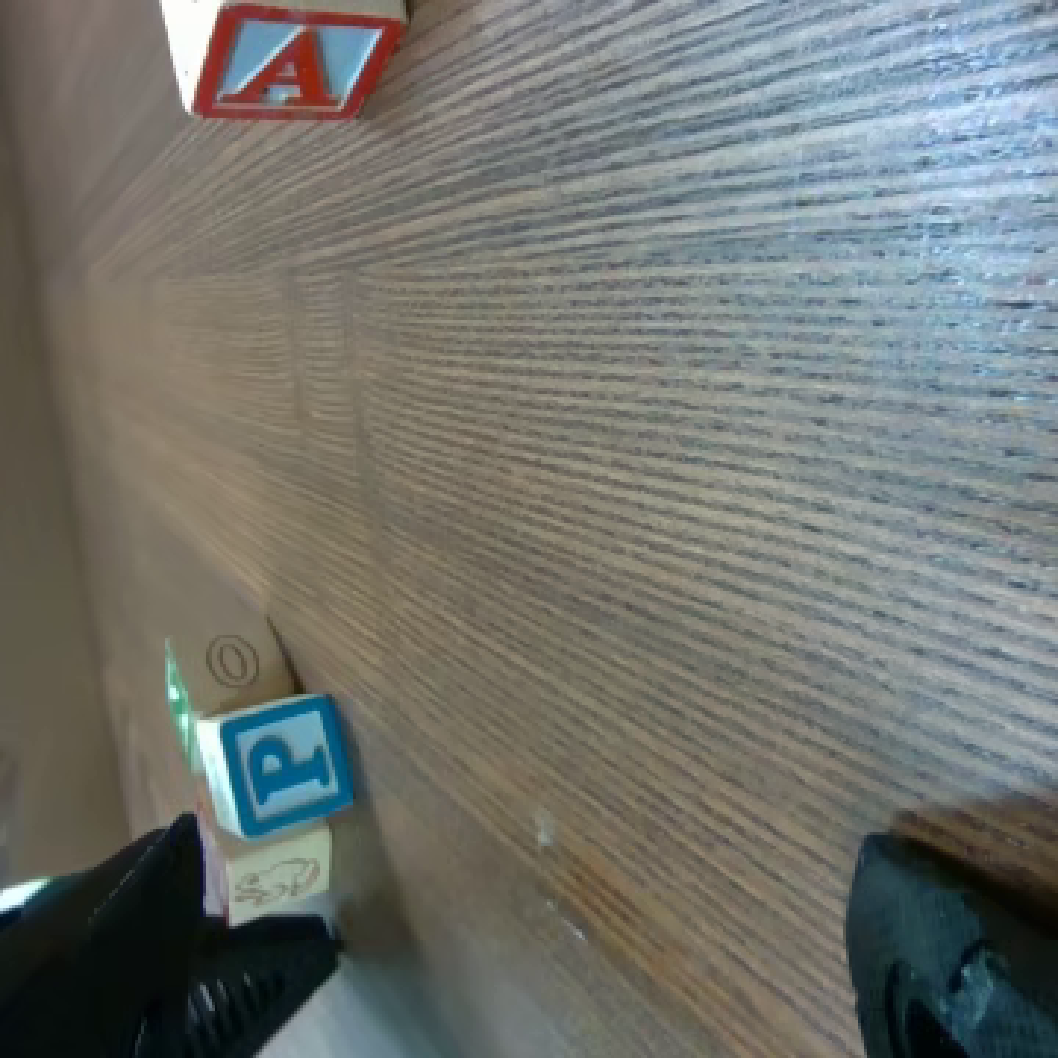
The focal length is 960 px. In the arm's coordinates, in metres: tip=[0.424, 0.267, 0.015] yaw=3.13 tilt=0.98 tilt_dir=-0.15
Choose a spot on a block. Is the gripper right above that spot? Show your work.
Block: at (292, 54)
Where the gripper would land: (742, 785)
Offset right in the image ≈ -0.088 m
Offset up in the image ≈ 0.086 m
Image right, in the arm's axes = (cos(yaw), sin(yaw)) = (cos(3.13), sin(3.13)) = (-1.000, 0.012)
Image up, in the arm's axes = (-sin(yaw), cos(yaw)) = (-0.012, -1.000)
Move = offset right × image right + offset up × image up = -0.088 × (-1.000, 0.012) + 0.086 × (-0.012, -1.000) = (0.087, -0.087) m
Goal = tip + move = (0.424, 0.267) + (0.087, -0.087) = (0.511, 0.180) m
Distance to move = √(0.087² + (-0.087)²) = 0.123 m
Lined up (within 0.02 m)? 0.123 ≥ 0.02, so no
